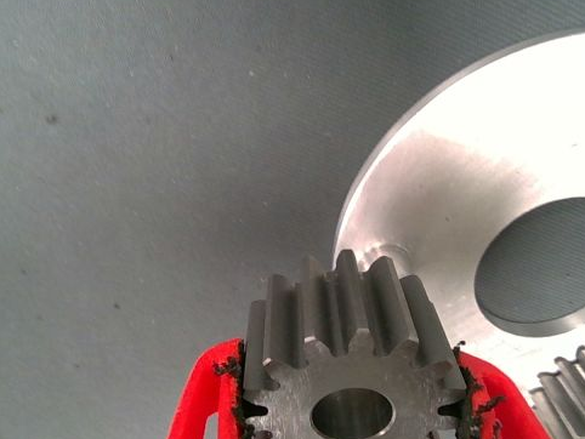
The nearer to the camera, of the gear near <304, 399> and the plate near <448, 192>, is the gear.
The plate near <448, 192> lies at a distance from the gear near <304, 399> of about 79 millimeters.
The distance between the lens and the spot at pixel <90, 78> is 129 millimeters.
